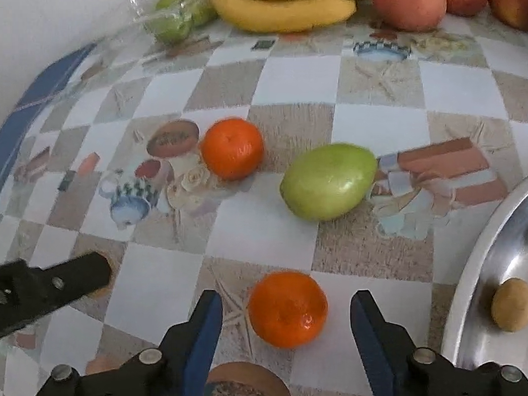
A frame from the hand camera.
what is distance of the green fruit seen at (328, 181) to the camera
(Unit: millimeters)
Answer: 151 mm
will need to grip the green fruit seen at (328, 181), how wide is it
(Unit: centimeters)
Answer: 3.8 cm
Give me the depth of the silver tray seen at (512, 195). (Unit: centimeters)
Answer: 12.3 cm
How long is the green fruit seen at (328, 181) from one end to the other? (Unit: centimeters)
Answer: 5.5 cm
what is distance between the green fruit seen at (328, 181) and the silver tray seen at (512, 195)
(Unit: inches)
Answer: 3.8 in
